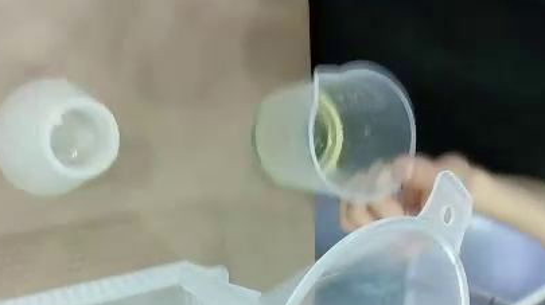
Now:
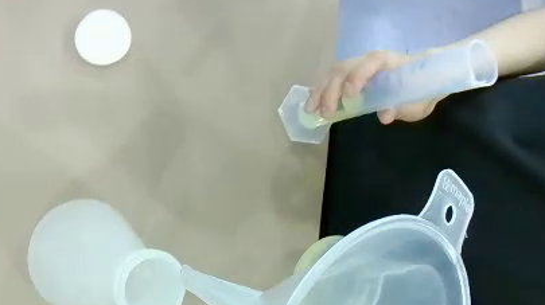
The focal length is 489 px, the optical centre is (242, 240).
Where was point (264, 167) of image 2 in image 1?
[235, 24]
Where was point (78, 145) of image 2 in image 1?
[30, 32]
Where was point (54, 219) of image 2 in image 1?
[11, 105]
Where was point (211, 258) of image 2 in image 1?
[190, 123]
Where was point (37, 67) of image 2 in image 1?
out of view
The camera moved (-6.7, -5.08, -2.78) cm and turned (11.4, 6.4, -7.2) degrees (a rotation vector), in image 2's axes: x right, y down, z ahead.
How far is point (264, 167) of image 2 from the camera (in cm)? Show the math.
Same point in image 1: (235, 24)
Lens distortion: too large to triangulate
Depth by eye: about 55.5 cm
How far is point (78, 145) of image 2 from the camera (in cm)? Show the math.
Same point in image 1: (30, 32)
Lens distortion: too large to triangulate
Depth by eye: about 43.0 cm
